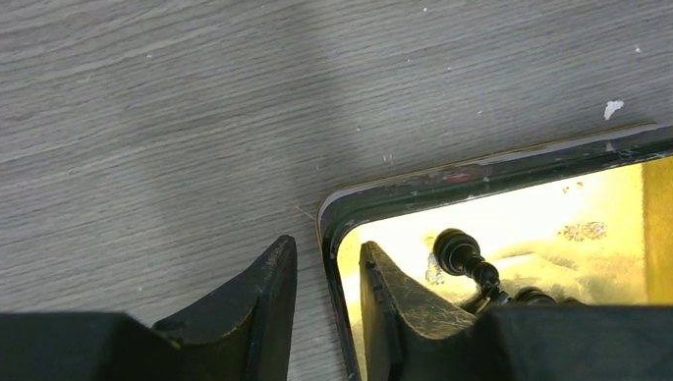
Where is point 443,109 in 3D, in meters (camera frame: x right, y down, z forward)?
(0.046, -0.035, 0.183)

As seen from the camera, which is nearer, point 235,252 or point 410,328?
point 410,328

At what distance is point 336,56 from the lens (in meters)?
0.17

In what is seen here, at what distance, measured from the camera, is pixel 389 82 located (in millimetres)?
179

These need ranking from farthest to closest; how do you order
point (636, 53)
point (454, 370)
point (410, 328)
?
point (636, 53) → point (410, 328) → point (454, 370)

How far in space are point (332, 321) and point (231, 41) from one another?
128 millimetres

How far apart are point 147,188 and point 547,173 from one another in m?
0.15

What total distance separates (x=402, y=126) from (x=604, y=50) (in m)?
0.10

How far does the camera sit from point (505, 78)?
0.18 m

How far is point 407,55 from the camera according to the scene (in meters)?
0.18

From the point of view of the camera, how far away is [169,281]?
18.1 centimetres

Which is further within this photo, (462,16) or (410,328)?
(462,16)

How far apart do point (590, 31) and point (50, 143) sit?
23.1cm

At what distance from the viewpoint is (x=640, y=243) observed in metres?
0.20

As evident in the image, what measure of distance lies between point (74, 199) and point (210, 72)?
7.7 centimetres

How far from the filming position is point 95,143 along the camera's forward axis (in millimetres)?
169

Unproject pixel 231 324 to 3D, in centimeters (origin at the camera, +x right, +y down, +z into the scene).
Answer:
(-1.8, 2.3, 7.3)

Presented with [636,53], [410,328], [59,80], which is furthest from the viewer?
[636,53]

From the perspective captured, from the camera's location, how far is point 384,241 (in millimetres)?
186

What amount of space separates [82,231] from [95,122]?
0.04 m

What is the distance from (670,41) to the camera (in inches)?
7.50

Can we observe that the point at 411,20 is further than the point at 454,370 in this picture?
Yes

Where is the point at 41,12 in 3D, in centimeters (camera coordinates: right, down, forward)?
(-11.2, -6.8, 16.0)
